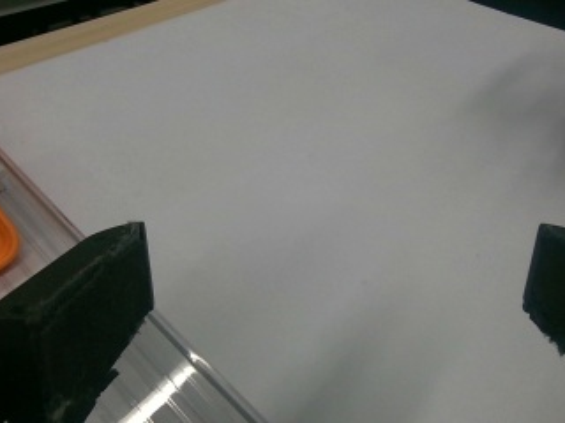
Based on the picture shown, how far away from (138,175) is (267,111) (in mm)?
109

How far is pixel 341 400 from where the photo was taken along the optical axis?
159 millimetres

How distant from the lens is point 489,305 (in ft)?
0.63

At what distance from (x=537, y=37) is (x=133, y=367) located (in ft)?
1.67

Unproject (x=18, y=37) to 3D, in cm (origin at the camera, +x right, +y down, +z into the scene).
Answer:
(-105.8, -69.9, 157.9)

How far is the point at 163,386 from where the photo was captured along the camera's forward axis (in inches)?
6.33

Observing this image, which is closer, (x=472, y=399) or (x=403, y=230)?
(x=472, y=399)

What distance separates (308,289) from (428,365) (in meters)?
0.07

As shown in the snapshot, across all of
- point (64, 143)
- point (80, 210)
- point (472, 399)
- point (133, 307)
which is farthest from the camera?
point (64, 143)

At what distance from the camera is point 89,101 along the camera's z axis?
295 millimetres

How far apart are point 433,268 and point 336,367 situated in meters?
0.08

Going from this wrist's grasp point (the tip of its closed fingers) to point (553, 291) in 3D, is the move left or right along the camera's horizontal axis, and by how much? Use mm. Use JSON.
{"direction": "right", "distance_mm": 38}

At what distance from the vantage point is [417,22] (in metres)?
0.43

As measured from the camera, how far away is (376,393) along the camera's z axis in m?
0.16

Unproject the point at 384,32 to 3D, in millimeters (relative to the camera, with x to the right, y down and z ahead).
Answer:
(109, -192, 403)

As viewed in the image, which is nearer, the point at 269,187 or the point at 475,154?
the point at 269,187

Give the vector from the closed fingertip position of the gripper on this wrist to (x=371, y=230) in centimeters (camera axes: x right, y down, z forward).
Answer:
(3.6, 0.4, 11.0)

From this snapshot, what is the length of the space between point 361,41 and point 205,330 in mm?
332

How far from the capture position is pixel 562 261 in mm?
72

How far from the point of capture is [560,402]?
161 mm

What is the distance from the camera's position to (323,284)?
0.645 feet

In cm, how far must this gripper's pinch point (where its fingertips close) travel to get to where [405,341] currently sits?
9.5

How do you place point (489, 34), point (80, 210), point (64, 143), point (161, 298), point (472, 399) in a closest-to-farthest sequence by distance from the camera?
point (472, 399) → point (161, 298) → point (80, 210) → point (64, 143) → point (489, 34)

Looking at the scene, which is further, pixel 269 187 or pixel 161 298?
pixel 269 187

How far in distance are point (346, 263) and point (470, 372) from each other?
7.7 centimetres

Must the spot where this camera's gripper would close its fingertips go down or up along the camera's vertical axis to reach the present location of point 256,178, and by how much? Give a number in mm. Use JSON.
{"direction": "up", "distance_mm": 27}

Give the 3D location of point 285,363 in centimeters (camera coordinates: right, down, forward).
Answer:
(0.1, 6.7, 16.9)
